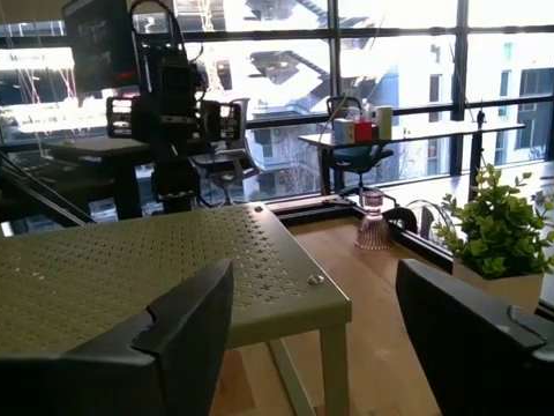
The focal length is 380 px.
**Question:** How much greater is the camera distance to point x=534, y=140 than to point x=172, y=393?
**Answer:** Close to 4.56 m.

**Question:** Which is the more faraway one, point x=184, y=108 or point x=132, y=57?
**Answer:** Point x=132, y=57 is deeper.

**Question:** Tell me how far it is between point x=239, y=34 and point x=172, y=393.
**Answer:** Best guess: 3.68 m.

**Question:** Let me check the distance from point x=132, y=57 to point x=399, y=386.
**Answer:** 1.25 m

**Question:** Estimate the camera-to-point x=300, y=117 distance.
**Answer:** Roughly 3.64 m from the viewpoint.

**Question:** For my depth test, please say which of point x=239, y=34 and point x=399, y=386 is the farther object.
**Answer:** Looks like point x=239, y=34.

